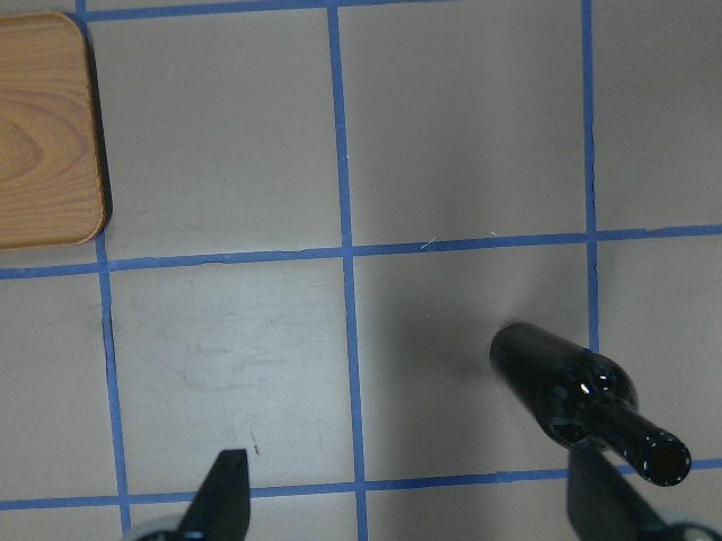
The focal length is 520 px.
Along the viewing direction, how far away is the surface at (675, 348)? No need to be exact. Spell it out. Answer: twenty-one inches
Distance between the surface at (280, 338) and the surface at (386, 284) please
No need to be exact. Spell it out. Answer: five inches
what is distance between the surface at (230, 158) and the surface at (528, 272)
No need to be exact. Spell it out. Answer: twelve inches
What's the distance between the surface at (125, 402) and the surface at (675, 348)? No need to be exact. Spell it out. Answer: twenty-two inches
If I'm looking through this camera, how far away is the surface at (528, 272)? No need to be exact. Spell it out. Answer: twenty inches
